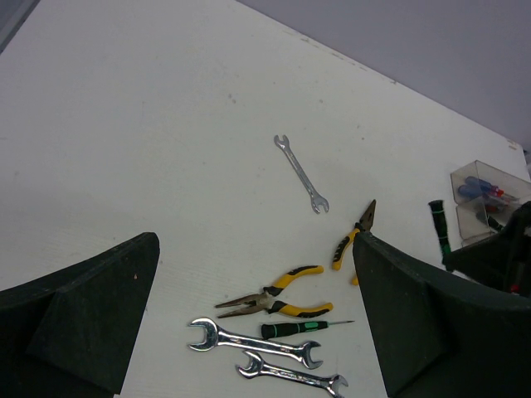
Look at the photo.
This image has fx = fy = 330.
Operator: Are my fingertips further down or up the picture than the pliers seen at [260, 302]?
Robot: Up.
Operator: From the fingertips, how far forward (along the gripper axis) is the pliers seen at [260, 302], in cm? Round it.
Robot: About 8 centimetres.
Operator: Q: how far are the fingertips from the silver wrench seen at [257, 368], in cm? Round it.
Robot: About 30 centimetres.
